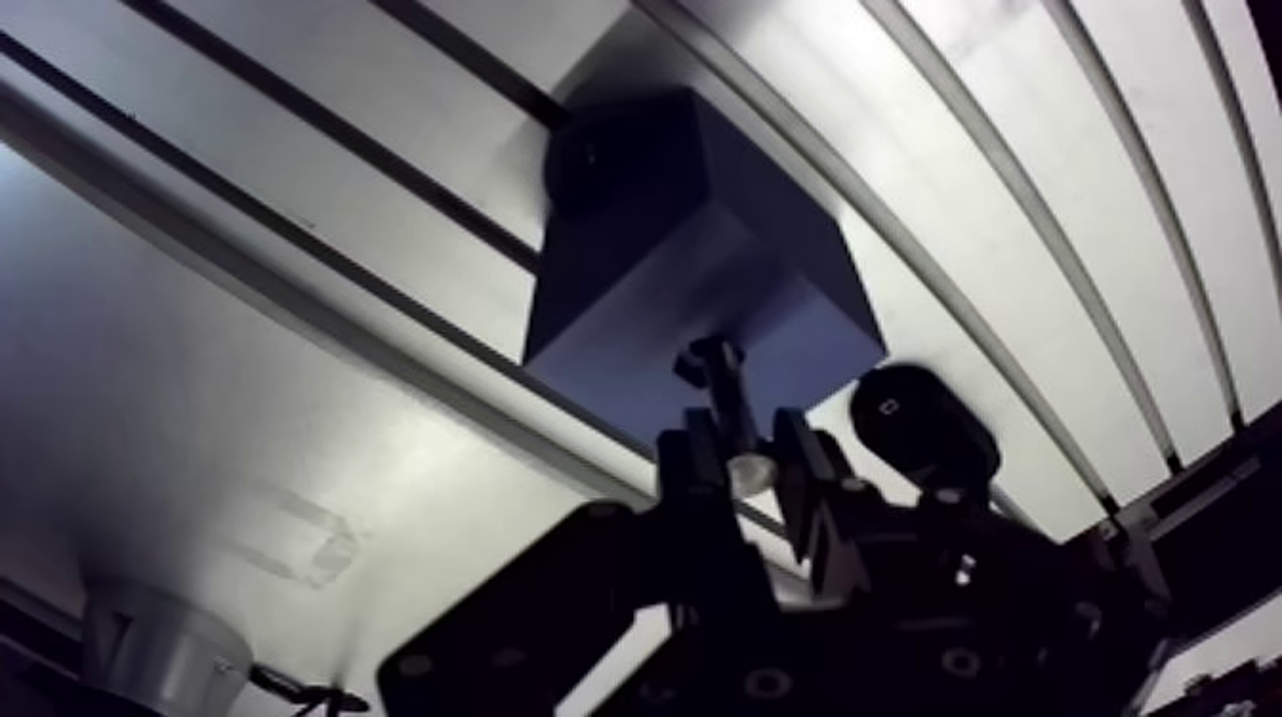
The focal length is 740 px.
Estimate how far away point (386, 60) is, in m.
0.21
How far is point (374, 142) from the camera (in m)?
0.24
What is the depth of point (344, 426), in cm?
31.0
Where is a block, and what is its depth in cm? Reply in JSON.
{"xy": [687, 248], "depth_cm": 17.5}
